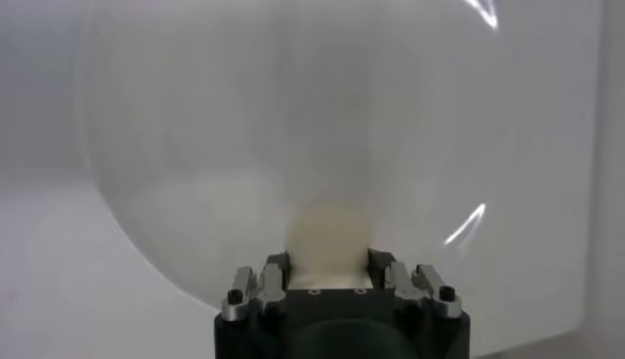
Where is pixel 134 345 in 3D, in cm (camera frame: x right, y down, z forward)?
(-13.6, 12.0, 23.9)

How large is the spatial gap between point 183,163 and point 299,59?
4.41 inches

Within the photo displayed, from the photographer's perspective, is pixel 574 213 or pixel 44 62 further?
pixel 574 213

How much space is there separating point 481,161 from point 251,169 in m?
0.201

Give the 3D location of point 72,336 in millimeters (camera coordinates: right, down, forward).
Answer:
(-174, 108, 229)

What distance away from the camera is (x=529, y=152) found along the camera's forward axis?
299 millimetres

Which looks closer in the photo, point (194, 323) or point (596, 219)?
point (194, 323)

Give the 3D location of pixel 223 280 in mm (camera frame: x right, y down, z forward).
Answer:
(-69, 71, 240)

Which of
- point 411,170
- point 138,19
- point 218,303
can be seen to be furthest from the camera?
point 411,170

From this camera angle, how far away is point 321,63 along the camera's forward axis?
0.240 meters

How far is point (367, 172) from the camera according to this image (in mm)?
260

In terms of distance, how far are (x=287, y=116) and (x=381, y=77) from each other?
81 mm

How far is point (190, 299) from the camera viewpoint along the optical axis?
0.773 ft

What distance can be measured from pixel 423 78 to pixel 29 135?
0.928 feet

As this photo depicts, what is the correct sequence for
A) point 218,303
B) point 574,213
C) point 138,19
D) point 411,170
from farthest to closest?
point 574,213 → point 411,170 → point 218,303 → point 138,19

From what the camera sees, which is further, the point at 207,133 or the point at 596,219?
the point at 596,219

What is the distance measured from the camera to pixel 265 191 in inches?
9.56

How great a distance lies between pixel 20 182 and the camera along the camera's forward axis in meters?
0.209

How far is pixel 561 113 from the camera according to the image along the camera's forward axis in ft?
0.985

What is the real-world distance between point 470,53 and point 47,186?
329 mm

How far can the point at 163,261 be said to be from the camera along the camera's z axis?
22.8 centimetres

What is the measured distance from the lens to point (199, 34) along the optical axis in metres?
0.214

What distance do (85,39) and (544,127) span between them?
1.218 ft
